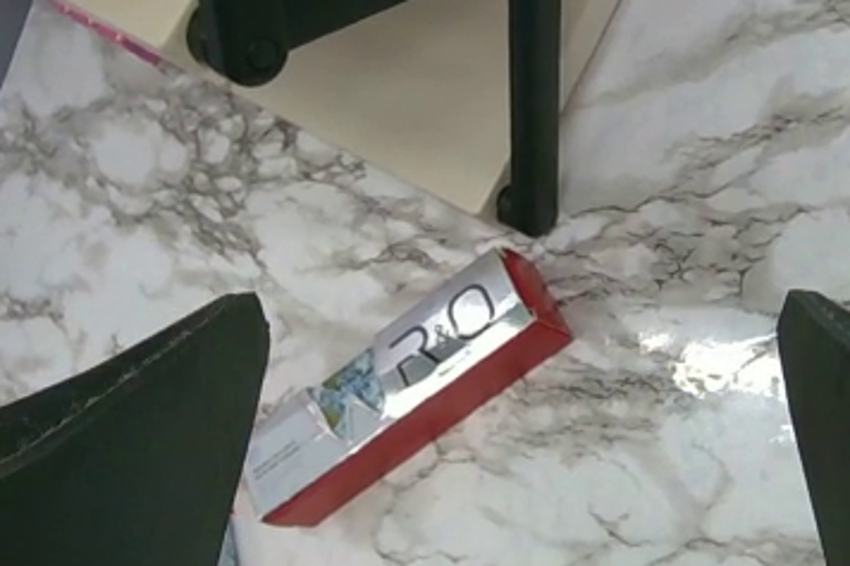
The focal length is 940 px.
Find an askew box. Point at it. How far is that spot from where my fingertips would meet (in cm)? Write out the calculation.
Where the fingertips would meet: pixel (517, 315), depth ≈ 14.9 cm
Askew box: pixel (488, 328), depth ≈ 44.9 cm
Ahead = object depth − fingertip depth = 44.9 − 14.9 = 30.0 cm
Right of the fingertips ≈ -2.6 cm
Down from the fingertips ≈ 4.6 cm
Distance = √(ahead² + right² + down²) = √(30.0² + (-2.6)² + 4.6²) = 30.5 cm
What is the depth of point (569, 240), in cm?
49.2
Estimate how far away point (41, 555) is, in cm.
8.4
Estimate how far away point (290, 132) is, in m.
0.615
